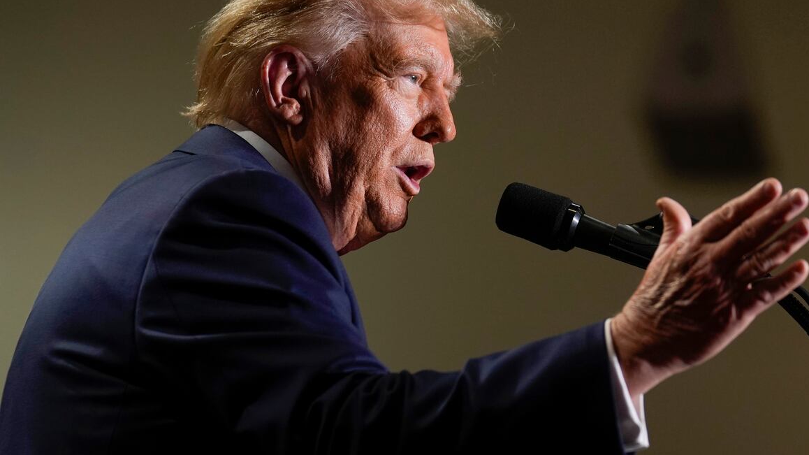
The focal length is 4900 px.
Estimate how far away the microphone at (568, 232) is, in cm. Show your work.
Opposite edges: (496, 207), (658, 244)
Real size across the line of sight ≈ 12.8 cm
Size in pixels = √((658 - 496)² + (244 - 207)²) = 166 px
Depth = focal length × real size / size in pixels = 4900 × 12.8 / 166 = 377.8 cm
